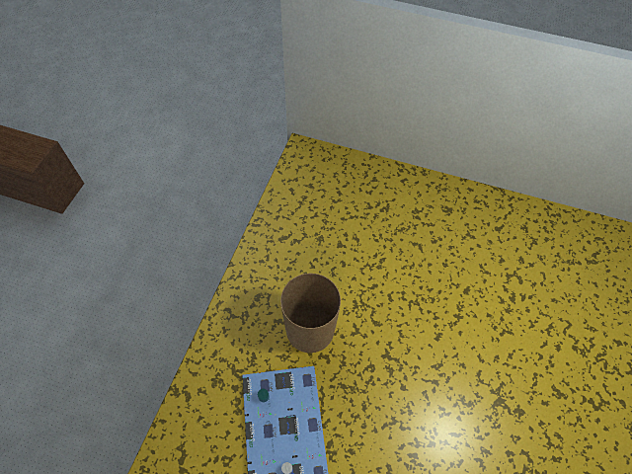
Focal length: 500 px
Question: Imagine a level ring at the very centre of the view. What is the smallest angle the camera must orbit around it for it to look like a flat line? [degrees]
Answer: 59 degrees

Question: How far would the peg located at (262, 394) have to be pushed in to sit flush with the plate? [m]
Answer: 0.016 m

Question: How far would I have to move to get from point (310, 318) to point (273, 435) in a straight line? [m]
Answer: 0.193 m

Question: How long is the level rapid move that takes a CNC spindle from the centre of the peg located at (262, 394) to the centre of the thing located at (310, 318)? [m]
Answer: 0.131 m

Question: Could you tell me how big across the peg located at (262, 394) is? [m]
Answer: 0.016 m

